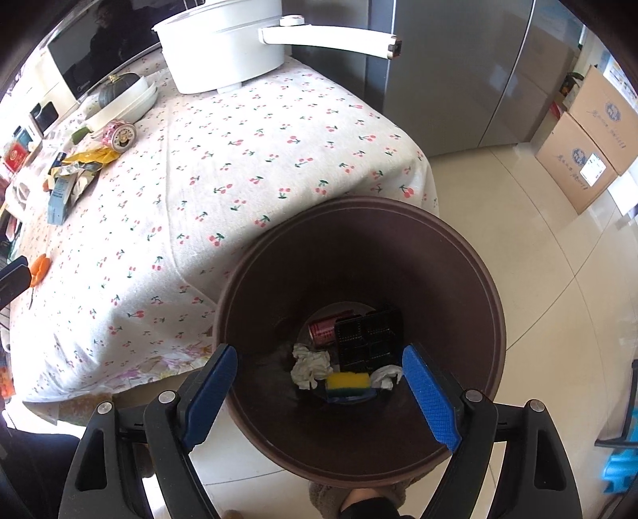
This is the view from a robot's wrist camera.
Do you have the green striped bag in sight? no
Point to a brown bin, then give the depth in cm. (493,304), 18.7 cm
